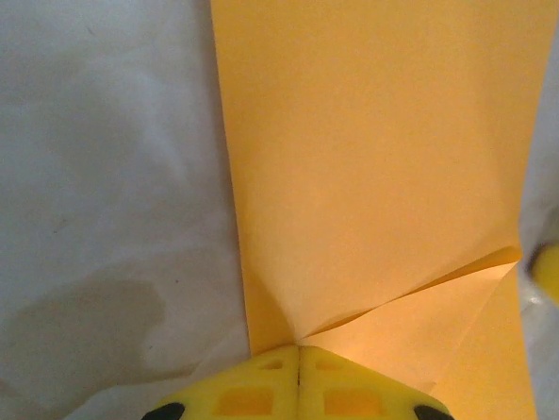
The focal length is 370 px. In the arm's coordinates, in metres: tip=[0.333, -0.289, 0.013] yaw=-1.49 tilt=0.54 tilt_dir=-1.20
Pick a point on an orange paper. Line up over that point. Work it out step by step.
Orange paper: at (380, 117)
Going straight down, the gripper lands at: (296, 363)
Error right in the image ≈ 0.020 m
Error up in the image ≈ 0.060 m
Image right, in the arm's axes = (cos(yaw), sin(yaw)) = (cos(-1.49), sin(-1.49)) = (0.081, -0.997)
Image up, in the arm's axes = (-sin(yaw), cos(yaw)) = (0.997, 0.081)
Move = error right × image right + error up × image up = 0.020 × (0.081, -0.997) + 0.060 × (0.997, 0.081) = (0.061, -0.015) m
Target = tip + move = (0.333, -0.289) + (0.061, -0.015) = (0.394, -0.304) m
Length of the move = √(0.061² + (-0.015)²) = 0.063 m
Lined up already (within 0.02 m)? 0.063 ≥ 0.02, so no
